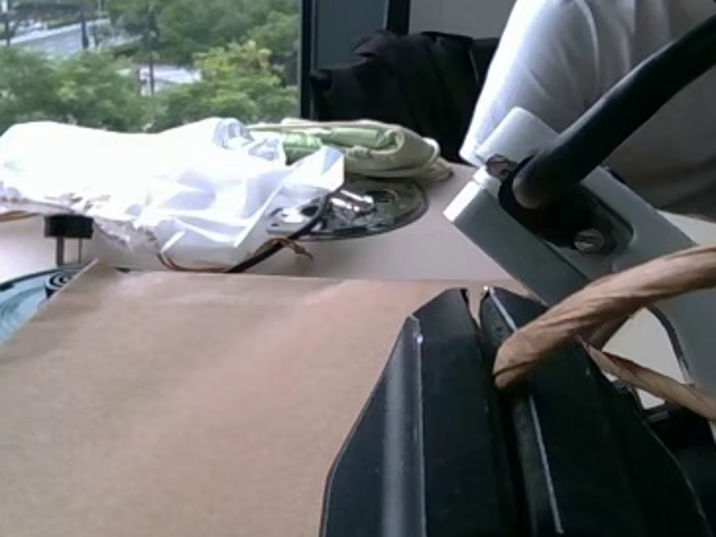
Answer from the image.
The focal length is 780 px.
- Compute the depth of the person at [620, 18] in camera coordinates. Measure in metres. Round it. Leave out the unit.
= 0.86
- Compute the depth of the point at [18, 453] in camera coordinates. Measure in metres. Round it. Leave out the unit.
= 0.32
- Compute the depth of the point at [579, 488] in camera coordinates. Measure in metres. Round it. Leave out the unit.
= 0.06
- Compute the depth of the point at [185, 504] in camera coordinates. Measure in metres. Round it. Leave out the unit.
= 0.30
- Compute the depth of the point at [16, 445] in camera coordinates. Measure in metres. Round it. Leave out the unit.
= 0.33
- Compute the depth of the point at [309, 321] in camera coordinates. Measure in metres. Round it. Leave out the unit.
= 0.42
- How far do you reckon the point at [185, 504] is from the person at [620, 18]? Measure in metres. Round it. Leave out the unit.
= 0.77
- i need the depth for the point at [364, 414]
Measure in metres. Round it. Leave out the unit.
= 0.07
